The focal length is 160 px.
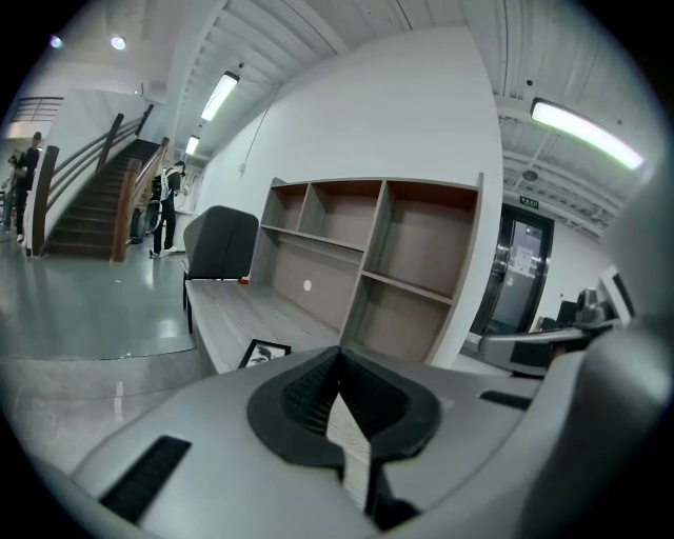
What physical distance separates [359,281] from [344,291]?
186 mm

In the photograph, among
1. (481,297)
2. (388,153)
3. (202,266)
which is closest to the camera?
(481,297)

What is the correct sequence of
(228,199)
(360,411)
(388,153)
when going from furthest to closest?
(228,199) > (388,153) > (360,411)

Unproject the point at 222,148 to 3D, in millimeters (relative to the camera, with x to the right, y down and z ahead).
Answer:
(-2199, -2358, 2275)

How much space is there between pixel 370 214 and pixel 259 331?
1.866 feet

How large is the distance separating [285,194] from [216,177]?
2460mm

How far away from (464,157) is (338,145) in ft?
1.863

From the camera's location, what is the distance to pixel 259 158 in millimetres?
1184

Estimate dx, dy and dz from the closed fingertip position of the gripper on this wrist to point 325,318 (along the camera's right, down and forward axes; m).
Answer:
(-0.048, 0.162, 0.564)

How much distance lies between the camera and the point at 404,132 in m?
0.490

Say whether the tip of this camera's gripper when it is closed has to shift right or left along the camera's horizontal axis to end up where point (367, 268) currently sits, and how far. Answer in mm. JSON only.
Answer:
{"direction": "right", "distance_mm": 86}

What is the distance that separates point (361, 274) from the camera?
443 mm

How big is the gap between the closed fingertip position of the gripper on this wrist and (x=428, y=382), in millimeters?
65

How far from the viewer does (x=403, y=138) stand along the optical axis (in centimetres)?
49.5

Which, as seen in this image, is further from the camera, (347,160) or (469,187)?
(347,160)

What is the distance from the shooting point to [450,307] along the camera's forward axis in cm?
31.8

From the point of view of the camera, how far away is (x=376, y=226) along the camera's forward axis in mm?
439

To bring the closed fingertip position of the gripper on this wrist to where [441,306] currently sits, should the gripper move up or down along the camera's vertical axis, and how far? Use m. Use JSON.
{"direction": "down", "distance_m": 0.064}

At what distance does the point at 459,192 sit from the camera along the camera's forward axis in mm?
320

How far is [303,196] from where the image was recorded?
0.786 m

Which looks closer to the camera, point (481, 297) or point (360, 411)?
point (360, 411)

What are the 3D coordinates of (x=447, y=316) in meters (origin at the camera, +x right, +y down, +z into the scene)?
(0.260, 0.110, 0.317)

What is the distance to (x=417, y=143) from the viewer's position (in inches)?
18.39

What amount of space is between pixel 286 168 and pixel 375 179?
74.9 cm

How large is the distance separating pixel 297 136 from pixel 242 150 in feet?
3.944

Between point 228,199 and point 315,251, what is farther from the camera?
point 228,199

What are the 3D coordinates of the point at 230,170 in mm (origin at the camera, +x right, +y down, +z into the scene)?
(-1390, -1316, 1678)
